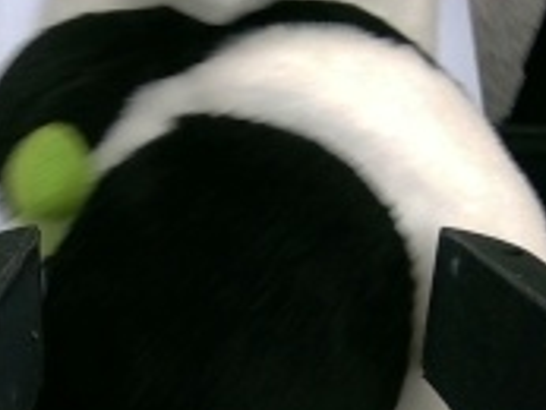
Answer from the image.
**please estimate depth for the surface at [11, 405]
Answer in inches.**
Estimated at 3.1 inches.

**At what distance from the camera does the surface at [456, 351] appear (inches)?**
The camera is 3.8 inches from the surface at [456, 351].

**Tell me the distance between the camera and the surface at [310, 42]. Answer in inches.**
Looks like 5.3 inches.

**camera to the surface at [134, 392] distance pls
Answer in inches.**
It's about 4.2 inches away.

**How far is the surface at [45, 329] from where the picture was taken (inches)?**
I'd estimate 3.6 inches.

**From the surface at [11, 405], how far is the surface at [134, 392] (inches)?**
About 1.2 inches, straight-line.

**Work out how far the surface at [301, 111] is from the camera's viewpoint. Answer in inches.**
It's about 5.0 inches away.

